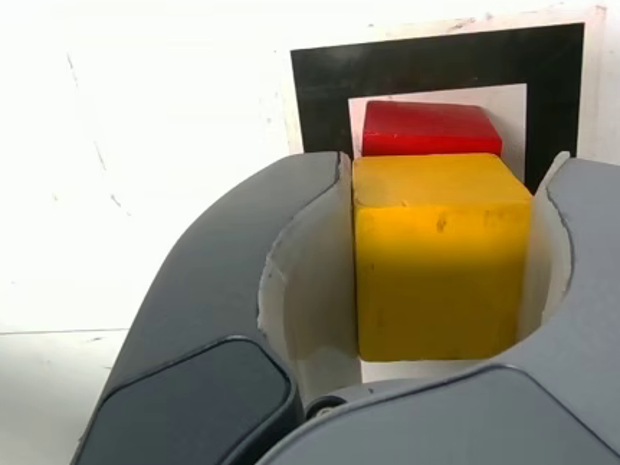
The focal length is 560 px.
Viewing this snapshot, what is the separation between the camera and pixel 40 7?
0.639 feet

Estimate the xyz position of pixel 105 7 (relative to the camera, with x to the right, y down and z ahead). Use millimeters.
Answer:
(-69, -76, 192)

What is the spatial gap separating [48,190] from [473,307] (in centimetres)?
17.7

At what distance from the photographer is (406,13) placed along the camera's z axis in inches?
7.08

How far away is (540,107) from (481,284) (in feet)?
0.324

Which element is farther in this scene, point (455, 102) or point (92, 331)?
point (92, 331)

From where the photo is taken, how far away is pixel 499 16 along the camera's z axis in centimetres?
17.6

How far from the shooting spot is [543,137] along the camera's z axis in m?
0.192

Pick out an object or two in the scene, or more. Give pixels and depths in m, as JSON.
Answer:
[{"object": "red cube", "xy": [432, 128], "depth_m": 0.163}, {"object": "yellow cube", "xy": [439, 252], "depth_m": 0.117}]

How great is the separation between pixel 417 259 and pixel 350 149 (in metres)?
0.093

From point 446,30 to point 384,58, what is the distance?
22mm

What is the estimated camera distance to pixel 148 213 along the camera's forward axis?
8.85 inches

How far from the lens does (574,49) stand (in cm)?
17.8

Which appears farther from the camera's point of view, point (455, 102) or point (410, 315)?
point (455, 102)

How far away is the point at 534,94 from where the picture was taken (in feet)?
0.609

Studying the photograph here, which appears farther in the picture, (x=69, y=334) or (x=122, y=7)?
(x=69, y=334)

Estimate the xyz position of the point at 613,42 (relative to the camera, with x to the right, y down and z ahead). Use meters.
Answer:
(0.100, -0.062, 0.175)

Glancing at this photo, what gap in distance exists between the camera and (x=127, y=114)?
20.8 centimetres
